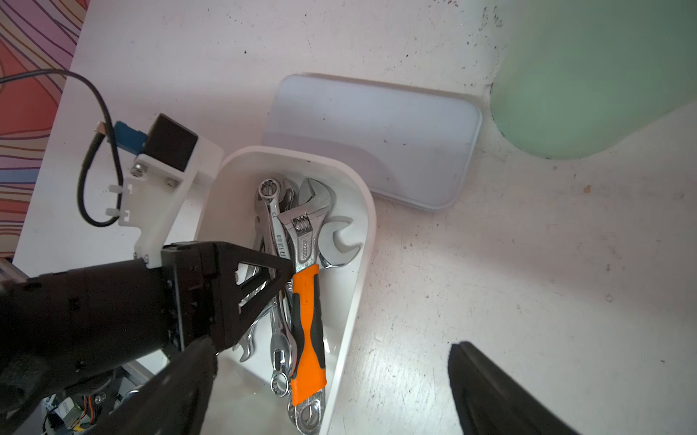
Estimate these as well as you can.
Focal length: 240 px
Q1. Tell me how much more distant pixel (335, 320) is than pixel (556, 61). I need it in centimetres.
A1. It's 11.2 centimeters farther away.

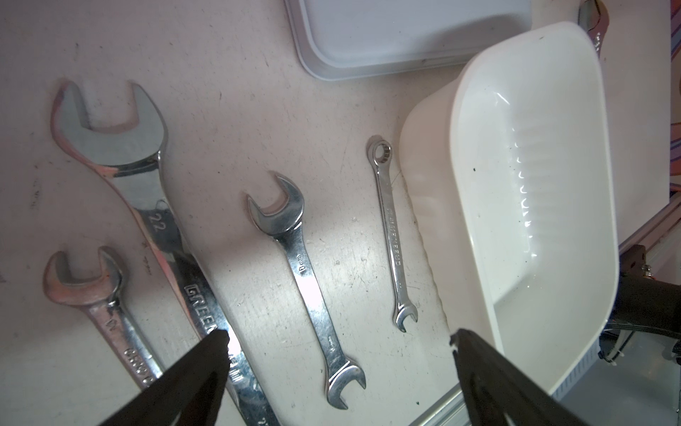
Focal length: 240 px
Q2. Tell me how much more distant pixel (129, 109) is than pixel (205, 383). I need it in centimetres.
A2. It's 4.2 centimeters farther away.

